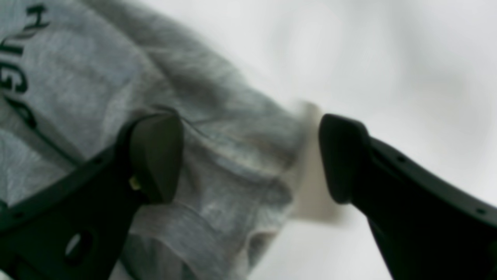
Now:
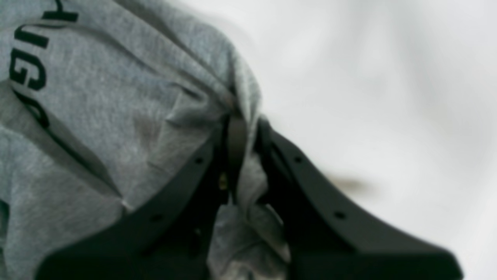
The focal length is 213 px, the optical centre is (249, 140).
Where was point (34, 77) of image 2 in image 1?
[18, 82]
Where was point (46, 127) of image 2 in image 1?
[33, 127]
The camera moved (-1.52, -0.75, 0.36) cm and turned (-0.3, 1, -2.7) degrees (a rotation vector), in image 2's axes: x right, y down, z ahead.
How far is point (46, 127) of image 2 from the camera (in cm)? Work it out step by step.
In image 1: (33, 127)
Lens distortion: small
With the camera's turn undone = (33, 127) rotated by (0.3, -1, 2.7) degrees = (26, 115)
Shift in x = 26 - 46 = -20 px
Pixels from centre = 26 - 249 = -223 px
Depth = (focal length * move right - pixels from centre * move ahead) / shift = (213 * (-1.52) - (-223) * 0.36) / (-20) = (-323.76 - (-80.28)) / (-20) = -243.48 / (-20) = 12.2 cm
